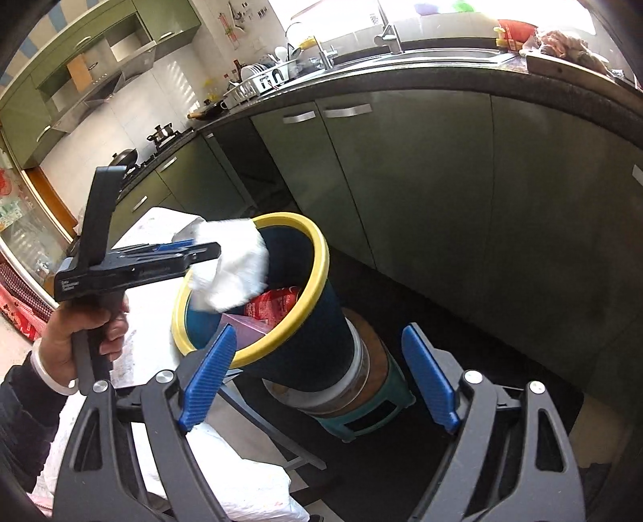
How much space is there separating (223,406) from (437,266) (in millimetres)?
995

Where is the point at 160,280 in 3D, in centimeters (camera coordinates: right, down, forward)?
(-12.3, 1.4, 16.4)

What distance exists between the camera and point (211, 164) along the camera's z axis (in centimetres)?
151.6

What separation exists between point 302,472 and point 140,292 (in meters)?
0.75

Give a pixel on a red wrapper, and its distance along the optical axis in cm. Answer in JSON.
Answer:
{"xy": [273, 303], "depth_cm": 37.9}

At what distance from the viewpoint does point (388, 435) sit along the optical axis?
598 millimetres

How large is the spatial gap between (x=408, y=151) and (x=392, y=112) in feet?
0.28

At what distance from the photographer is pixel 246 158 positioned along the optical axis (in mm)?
1097

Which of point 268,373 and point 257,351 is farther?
point 268,373

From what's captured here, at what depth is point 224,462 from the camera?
6.76 inches

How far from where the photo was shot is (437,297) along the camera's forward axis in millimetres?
741

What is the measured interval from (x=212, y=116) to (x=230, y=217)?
2.630 feet

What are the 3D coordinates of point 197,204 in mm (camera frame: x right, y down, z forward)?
(-861, -411, 1567)

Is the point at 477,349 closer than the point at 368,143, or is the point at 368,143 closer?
the point at 368,143

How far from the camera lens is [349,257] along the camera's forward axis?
1.11 meters

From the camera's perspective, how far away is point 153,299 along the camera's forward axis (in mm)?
292

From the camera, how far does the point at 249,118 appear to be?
777mm

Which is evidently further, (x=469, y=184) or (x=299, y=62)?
(x=299, y=62)
